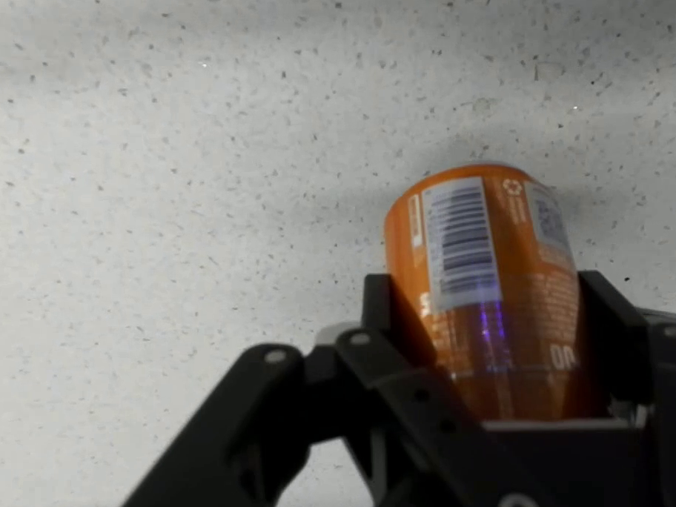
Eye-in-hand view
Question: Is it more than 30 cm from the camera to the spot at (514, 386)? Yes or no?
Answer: No.

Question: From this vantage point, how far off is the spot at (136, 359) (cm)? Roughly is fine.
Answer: The depth is 33 cm.

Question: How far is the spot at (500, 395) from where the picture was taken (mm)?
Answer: Approximately 120 mm.

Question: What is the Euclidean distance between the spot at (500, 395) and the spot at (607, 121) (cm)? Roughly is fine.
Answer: Just about 15 cm.

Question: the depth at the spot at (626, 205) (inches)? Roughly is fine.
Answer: Somewhere near 10 in.

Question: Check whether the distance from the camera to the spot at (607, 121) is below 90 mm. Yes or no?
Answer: No.

